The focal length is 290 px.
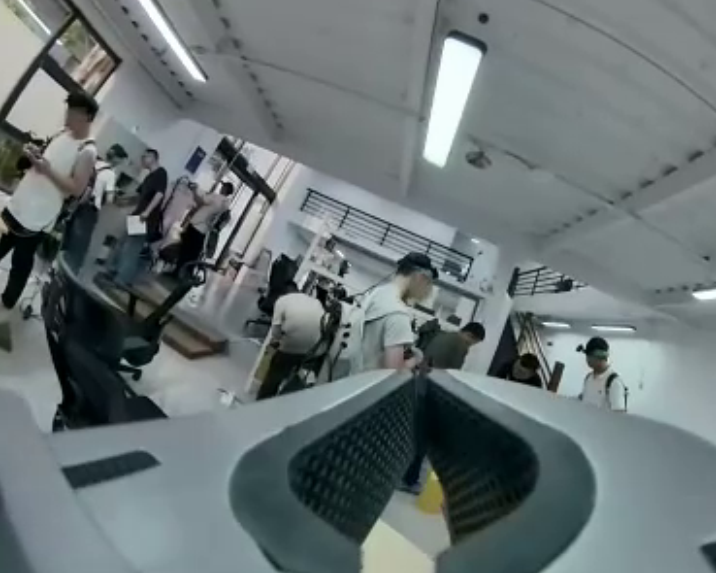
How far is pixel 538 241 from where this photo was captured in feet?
10.915

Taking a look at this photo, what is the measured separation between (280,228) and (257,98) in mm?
3258

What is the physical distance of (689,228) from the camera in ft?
5.369

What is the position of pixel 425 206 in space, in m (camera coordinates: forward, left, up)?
(3.660, -0.865, 1.018)

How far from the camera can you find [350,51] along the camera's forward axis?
182.0 centimetres

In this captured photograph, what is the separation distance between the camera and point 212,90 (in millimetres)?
3562

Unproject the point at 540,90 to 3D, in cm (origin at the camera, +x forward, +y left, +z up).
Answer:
(135.9, -112.2, 120.7)

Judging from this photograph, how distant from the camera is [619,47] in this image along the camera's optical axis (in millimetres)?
805

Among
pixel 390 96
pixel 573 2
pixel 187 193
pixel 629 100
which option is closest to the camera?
pixel 573 2

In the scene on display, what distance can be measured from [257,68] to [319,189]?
3296 mm

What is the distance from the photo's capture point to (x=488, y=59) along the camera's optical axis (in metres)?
1.339

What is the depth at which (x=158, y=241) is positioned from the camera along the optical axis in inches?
195.80

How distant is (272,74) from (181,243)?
143.05 inches

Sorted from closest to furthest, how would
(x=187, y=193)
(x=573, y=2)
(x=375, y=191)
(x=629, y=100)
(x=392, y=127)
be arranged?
1. (x=573, y=2)
2. (x=629, y=100)
3. (x=392, y=127)
4. (x=375, y=191)
5. (x=187, y=193)

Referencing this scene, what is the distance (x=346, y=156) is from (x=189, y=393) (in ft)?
10.638

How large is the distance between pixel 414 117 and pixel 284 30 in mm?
1323

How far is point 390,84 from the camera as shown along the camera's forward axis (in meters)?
1.992

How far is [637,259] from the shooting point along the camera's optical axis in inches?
101.94

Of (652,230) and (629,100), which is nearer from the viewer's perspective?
(629,100)

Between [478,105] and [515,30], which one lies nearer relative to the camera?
[515,30]

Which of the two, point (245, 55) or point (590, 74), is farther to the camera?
point (245, 55)

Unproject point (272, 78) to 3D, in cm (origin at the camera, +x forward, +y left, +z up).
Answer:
(266.7, 99.9, 213.0)

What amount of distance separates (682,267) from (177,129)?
7.819 meters
